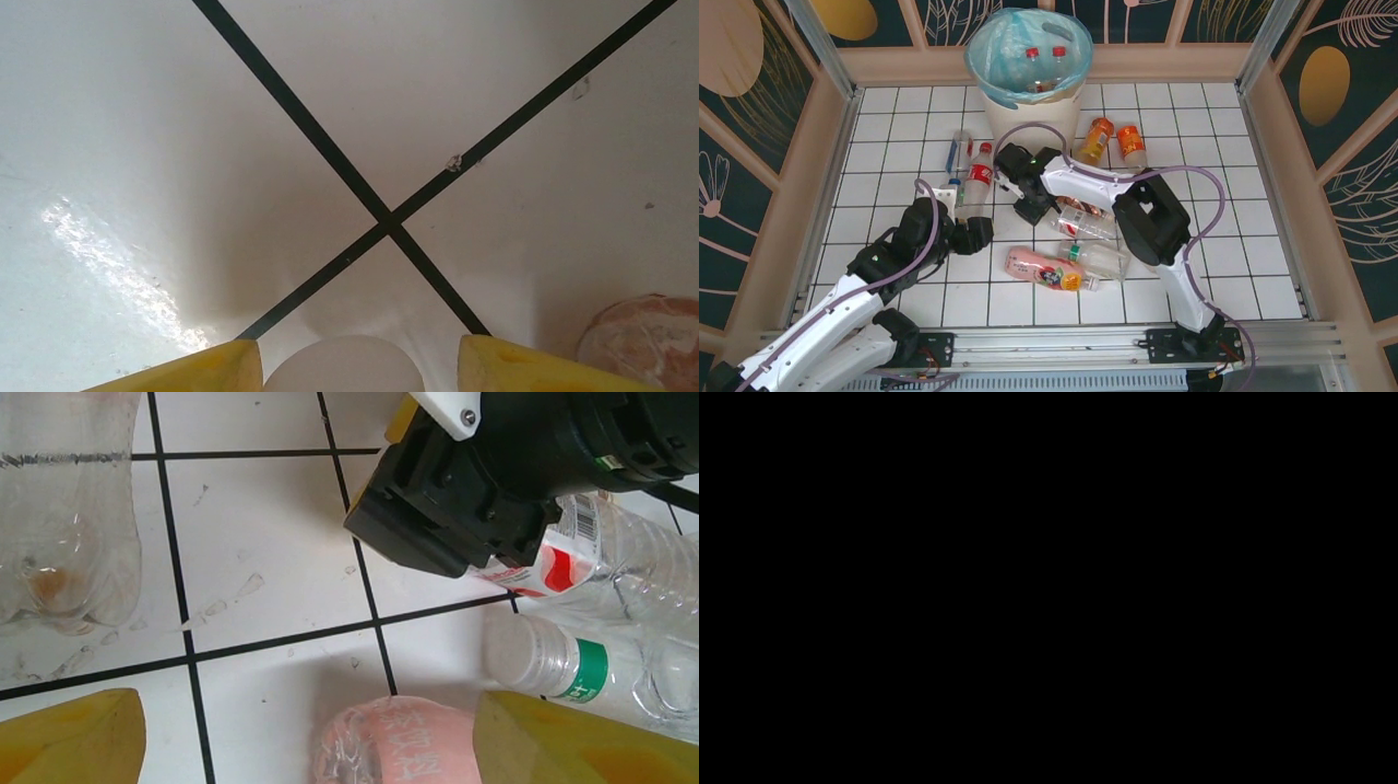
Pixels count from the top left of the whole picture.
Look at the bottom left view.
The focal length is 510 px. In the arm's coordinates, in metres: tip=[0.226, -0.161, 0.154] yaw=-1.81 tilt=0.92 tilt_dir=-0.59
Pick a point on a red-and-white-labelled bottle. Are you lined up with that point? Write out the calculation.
Red-and-white-labelled bottle: at (562, 559)
Where the gripper would land if lowered straight down: (166, 724)
Error right in the picture ≈ 0.181 m
Error up in the picture ≈ 0.079 m
Picture right, in the arm's axes = (cos(yaw), sin(yaw)) = (cos(-1.81), sin(-1.81)) = (-0.237, -0.972)
Picture up, in the arm's axes = (-sin(yaw), cos(yaw)) = (0.972, -0.237)
Move = error right * picture right + error up * picture up = 0.181 * (-0.237, -0.972) + 0.079 * (0.972, -0.237) = (0.034, -0.195) m
Goal = tip + move = (0.226, -0.161) + (0.034, -0.195) = (0.260, -0.356) m
Distance to move = sqrt(0.034^2 + (-0.195)^2) = 0.198 m
Lined up (within 0.02 m)? 0.198 >= 0.02, so no
